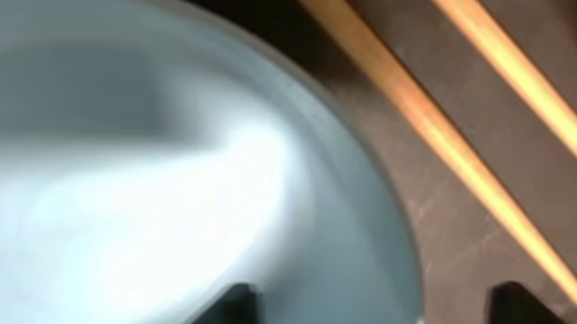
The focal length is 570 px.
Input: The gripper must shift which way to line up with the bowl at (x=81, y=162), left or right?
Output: Left.
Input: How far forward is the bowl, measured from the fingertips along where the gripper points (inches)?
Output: 1.2 inches.
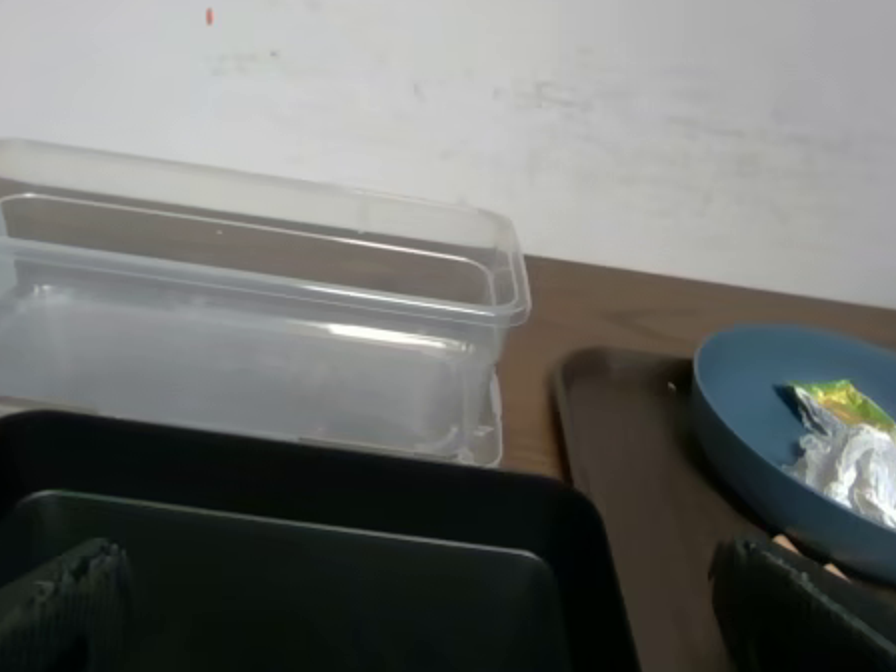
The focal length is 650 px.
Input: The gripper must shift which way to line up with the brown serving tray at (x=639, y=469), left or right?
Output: Right.
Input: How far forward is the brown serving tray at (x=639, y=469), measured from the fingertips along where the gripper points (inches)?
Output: 9.2 inches.
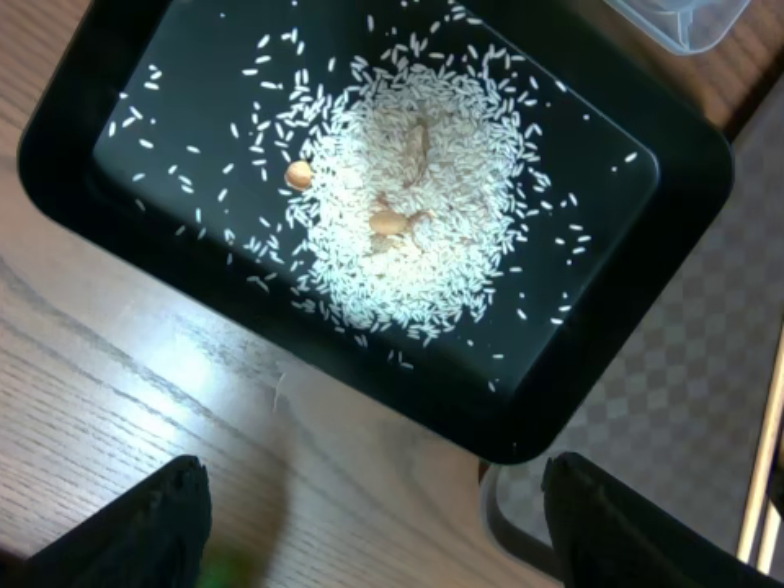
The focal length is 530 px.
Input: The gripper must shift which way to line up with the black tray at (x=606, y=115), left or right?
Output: Right.
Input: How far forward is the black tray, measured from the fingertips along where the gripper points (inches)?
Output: 8.3 inches.
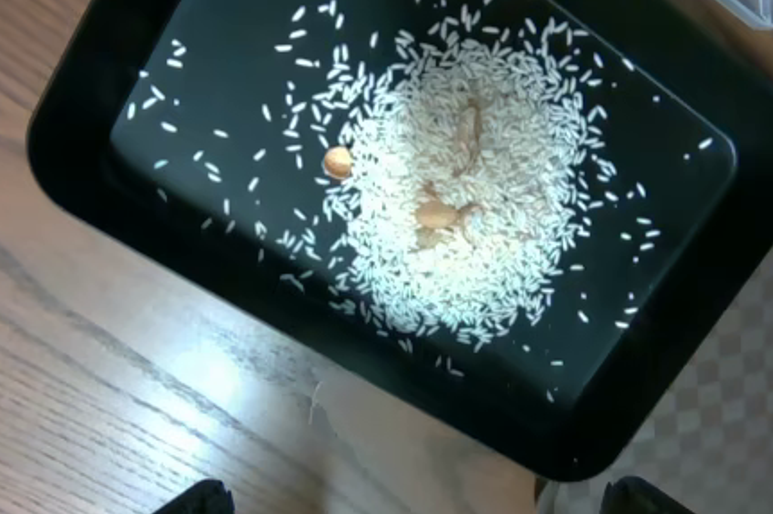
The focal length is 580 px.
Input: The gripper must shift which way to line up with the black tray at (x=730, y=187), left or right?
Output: Right.
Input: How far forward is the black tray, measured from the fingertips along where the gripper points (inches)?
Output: 8.0 inches.
